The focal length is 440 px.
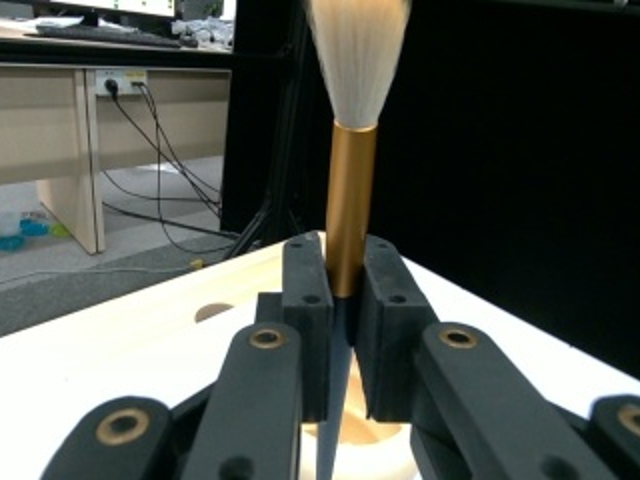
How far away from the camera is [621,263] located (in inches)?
33.50

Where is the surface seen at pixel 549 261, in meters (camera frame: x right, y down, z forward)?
(0.482, 0.044, 0.935)

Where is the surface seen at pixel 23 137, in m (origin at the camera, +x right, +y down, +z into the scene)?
(-0.908, -0.315, 1.276)

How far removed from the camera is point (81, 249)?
5.432 ft

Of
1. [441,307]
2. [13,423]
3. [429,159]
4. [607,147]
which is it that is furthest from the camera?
[429,159]

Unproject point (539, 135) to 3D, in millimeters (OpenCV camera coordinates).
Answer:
(442, -213, 897)

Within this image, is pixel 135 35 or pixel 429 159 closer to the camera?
pixel 429 159

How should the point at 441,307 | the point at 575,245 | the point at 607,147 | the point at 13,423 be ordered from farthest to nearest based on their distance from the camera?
the point at 575,245 → the point at 607,147 → the point at 441,307 → the point at 13,423

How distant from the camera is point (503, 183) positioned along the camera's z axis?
0.96m

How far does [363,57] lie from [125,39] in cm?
133.0

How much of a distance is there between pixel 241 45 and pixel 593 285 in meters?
1.06

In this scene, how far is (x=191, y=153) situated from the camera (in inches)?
66.48

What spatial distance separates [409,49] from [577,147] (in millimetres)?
442

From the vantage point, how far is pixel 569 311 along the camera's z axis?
93.0 centimetres

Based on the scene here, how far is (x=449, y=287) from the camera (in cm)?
52.0

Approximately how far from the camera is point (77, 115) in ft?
4.43

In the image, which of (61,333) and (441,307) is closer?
(61,333)

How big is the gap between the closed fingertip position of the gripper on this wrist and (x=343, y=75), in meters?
0.05

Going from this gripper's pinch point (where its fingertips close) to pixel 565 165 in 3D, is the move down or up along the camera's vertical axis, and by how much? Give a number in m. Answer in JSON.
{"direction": "up", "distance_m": 0.156}

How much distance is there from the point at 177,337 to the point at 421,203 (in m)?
0.85

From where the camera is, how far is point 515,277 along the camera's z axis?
3.257 feet

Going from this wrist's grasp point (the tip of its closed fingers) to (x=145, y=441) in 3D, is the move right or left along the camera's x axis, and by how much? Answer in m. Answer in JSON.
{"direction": "left", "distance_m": 0.026}

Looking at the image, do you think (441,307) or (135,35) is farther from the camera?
(135,35)

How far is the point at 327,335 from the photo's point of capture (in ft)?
0.26

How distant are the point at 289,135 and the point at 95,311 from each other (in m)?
1.00

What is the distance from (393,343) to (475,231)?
1012 millimetres

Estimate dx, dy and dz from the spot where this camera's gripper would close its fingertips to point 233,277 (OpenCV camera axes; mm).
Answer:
(-106, 35, 388)
